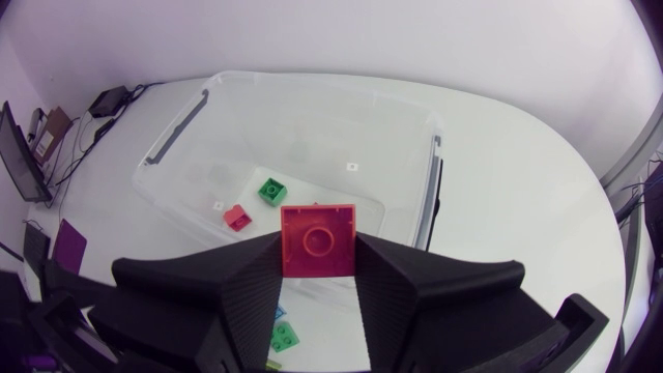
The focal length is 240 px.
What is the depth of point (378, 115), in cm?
22.9
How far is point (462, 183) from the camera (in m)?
0.348
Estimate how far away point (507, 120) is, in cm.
41.9
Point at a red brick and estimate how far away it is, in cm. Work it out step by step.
Location: (317, 233)
Edges: (318, 205), (318, 277)
Span in the image = 277 - 205 = 72 px
True span: about 3.2 cm
Depth = focal length * true span / span in the image = 240 * 3.2 / 72 = 10.7 cm
